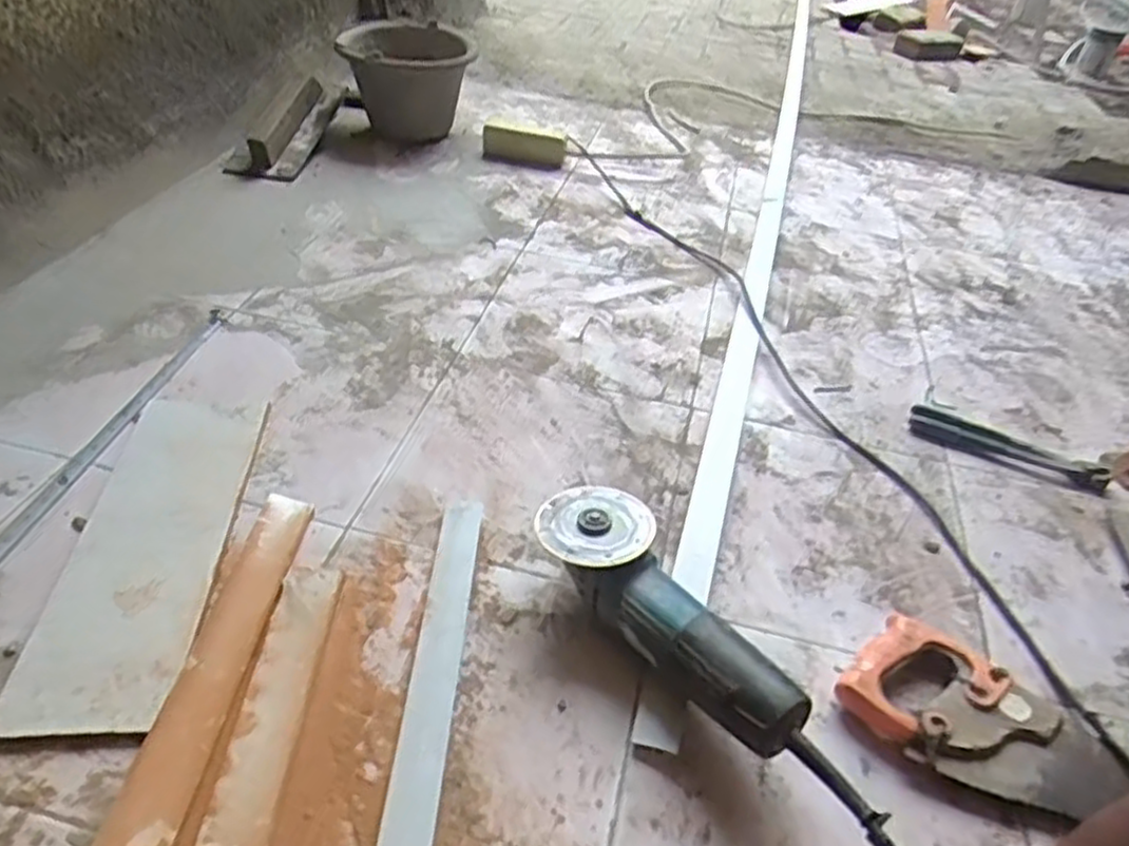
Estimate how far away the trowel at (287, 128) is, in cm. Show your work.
Opposite edges: (223, 172), (359, 94)
Real span ≈ 28.8 cm
Span in pixels = √((359 − 223)² + (172 − 94)²) = 157 px
Focal length ≈ 780 px
Distance from the camera = focal length × real span / span in pixels = 780 × 28.8 / 157 = 143.1 cm
